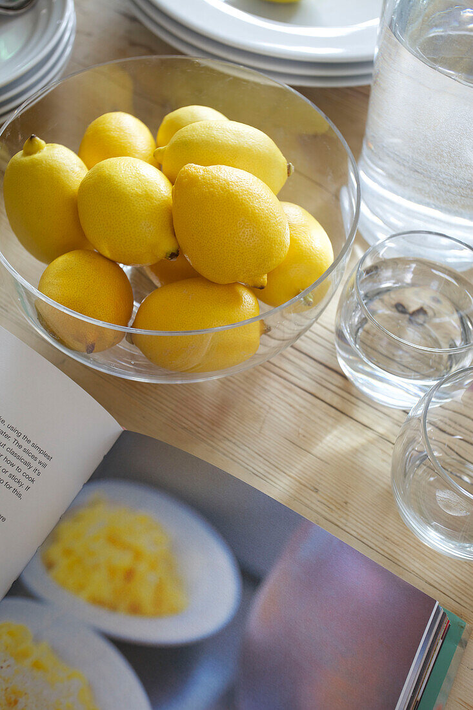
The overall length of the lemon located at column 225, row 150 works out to 8.7 cm.
